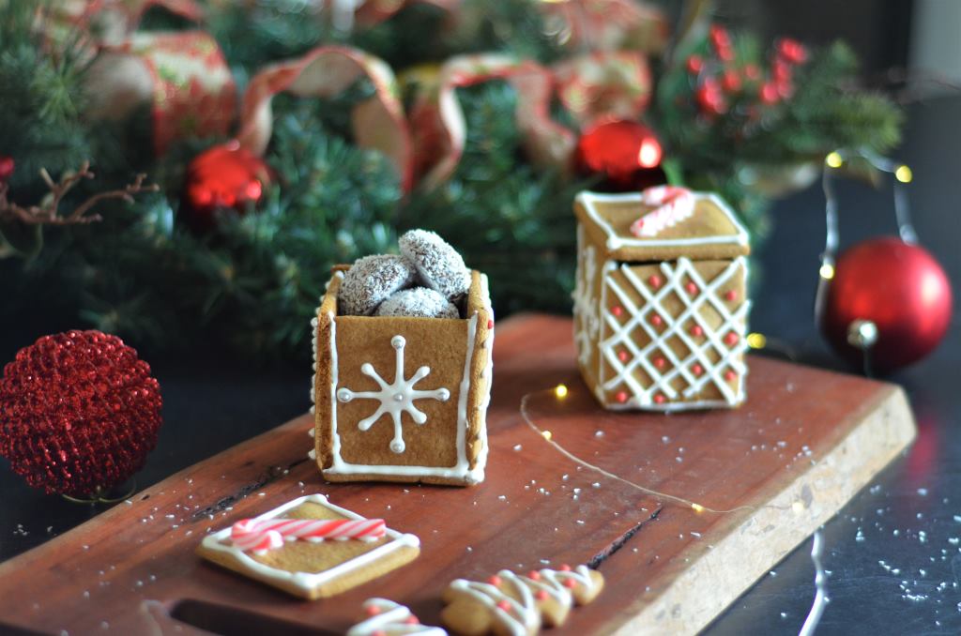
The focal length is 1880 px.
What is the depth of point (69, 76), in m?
0.809
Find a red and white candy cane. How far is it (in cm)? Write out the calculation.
Position in the image: (302, 530)
Endpoints: (231, 534), (385, 526)
Size in pixels = √((385 − 231)² + (534 − 526)²) = 154 px
Real size ≈ 5.4 cm
Distance from the camera = focal length × real size / size in pixels = 1880 × 5.4 / 154 = 65.9 cm
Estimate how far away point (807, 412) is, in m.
0.789
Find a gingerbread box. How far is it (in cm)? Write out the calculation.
Position in the image: (661, 300)
Endpoints: (647, 190), (674, 409)
Size in pixels = √((674 − 647)² + (409 − 190)²) = 221 px
Real size ≈ 9.1 cm
Distance from the camera = focal length × real size / size in pixels = 1880 × 9.1 / 221 = 77.4 cm
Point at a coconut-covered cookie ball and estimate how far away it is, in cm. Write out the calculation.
Position in the image: (418, 305)
Endpoints: (381, 304), (456, 308)
Size in pixels = √((456 − 381)² + (308 − 304)²) = 75 px
Real size ≈ 2.8 cm
Distance from the camera = focal length × real size / size in pixels = 1880 × 2.8 / 75 = 70.2 cm
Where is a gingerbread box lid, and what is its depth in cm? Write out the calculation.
Position in the image: (663, 224)
Endpoints: (577, 216), (747, 234)
Size in pixels = √((747 − 577)² + (234 − 216)²) = 171 px
Real size ≈ 7.0 cm
Distance from the camera = focal length × real size / size in pixels = 1880 × 7.0 / 171 = 77.0 cm
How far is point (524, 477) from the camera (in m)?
0.719
